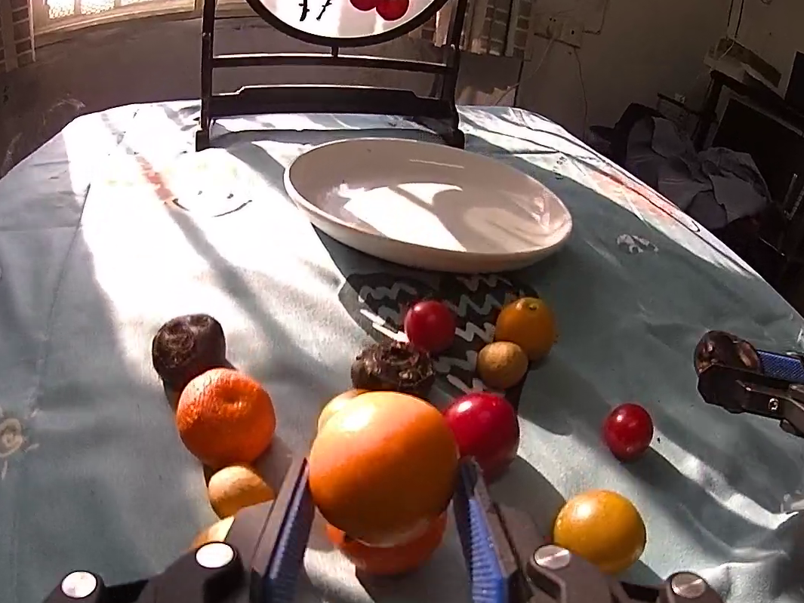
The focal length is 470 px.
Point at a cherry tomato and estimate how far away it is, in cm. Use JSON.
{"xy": [627, 429], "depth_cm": 22.1}
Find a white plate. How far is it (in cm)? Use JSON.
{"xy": [413, 204], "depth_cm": 41.6}
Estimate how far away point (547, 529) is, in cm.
19.4
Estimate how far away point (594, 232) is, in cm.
42.8
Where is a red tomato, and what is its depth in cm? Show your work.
Location: (429, 326)
Endpoints: (404, 327), (455, 327)
Apparent size = 455 - 404 = 51 px
Actual size ≈ 3.0 cm
Depth = focal length * actual size / apparent size = 470 * 3.0 / 51 = 27.6 cm
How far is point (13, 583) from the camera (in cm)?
13.1
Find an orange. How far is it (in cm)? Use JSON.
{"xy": [224, 411], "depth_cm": 18.5}
